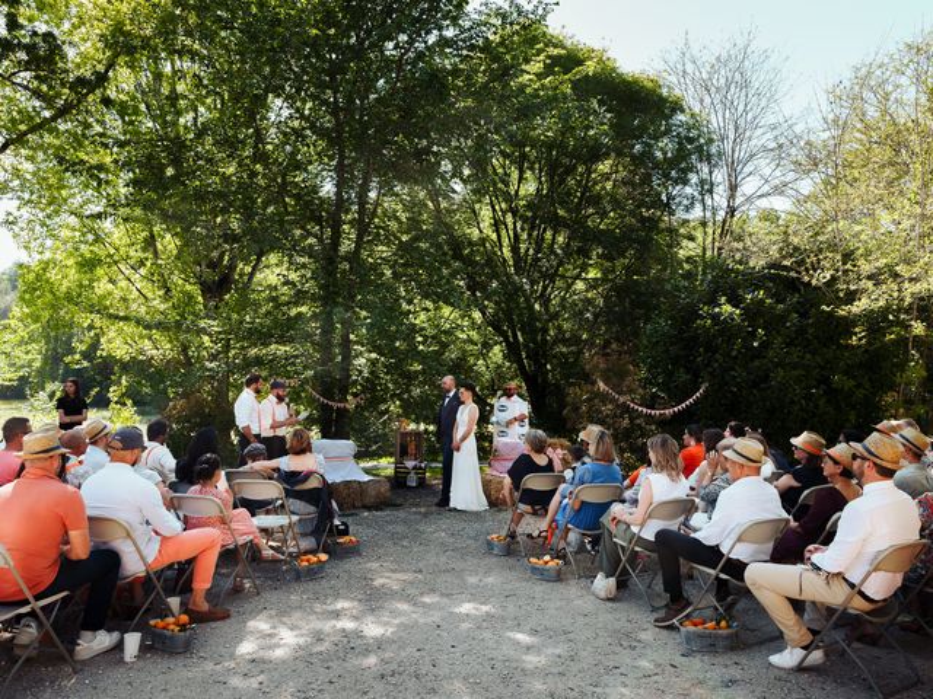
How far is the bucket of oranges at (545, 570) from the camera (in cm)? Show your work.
Opposite edges: (527, 566), (563, 566)
Physical size ≈ 34.0 cm
Size in the image = 563 - 527 = 36 px
Focal length ≈ 740 px
Depth = focal length · physical size / size in the image = 740 · 34.0 / 36 = 698.9 cm
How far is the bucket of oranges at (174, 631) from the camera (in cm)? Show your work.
Opposite edges: (148, 633), (193, 633)
Physical size ≈ 30.9 cm
Size in the image = 193 - 148 = 45 px
Depth = focal length · physical size / size in the image = 740 · 30.9 / 45 = 508.1 cm
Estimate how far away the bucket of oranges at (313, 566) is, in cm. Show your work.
Opposite edges: (295, 564), (326, 564)
Physical size ≈ 29.9 cm
Size in the image = 326 - 295 = 31 px
Depth = focal length · physical size / size in the image = 740 · 29.9 / 31 = 713.7 cm
